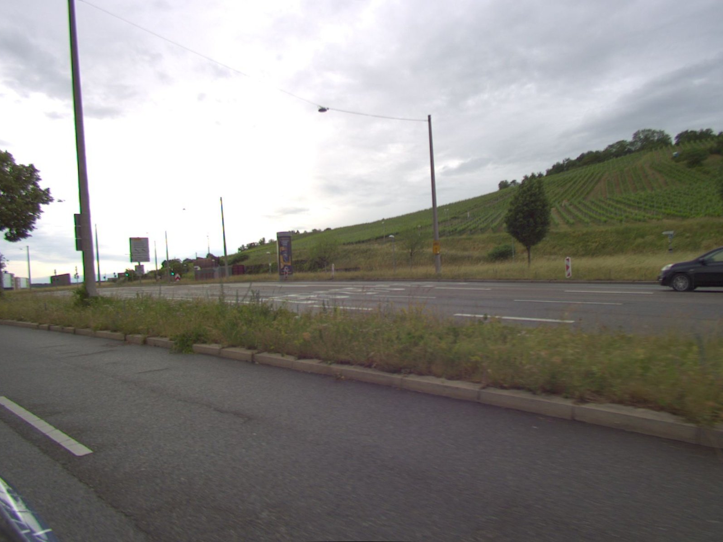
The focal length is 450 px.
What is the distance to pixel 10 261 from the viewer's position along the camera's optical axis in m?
24.0

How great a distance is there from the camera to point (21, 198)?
2356cm

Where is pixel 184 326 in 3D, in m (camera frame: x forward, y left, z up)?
(10.26, 4.03, -1.23)

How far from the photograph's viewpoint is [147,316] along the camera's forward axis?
12.3 metres

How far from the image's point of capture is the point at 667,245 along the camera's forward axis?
45.7 metres

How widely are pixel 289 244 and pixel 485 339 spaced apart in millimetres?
39940

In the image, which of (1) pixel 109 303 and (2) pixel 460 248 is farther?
(2) pixel 460 248

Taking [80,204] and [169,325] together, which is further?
[80,204]

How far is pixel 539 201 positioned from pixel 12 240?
34.4 metres

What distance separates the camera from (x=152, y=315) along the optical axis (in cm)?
1147

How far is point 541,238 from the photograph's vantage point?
3539 cm

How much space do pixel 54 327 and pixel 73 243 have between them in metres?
3.91

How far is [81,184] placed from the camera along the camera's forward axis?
1663cm

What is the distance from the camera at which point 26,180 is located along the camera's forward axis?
24.3 meters

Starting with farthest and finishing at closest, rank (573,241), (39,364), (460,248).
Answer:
(460,248)
(573,241)
(39,364)

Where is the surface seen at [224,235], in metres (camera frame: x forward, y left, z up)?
(62.73, 18.99, 4.80)

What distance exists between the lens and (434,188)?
3210 cm

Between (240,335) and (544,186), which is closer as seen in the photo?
(240,335)

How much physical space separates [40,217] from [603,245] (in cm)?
5202

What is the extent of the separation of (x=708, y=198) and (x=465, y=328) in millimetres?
91207

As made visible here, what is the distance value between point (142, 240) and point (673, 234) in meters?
56.6

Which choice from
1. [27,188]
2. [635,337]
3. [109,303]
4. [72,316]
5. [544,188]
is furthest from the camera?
[544,188]

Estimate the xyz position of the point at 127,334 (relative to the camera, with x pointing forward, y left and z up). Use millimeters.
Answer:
(10829, 5612, -1492)
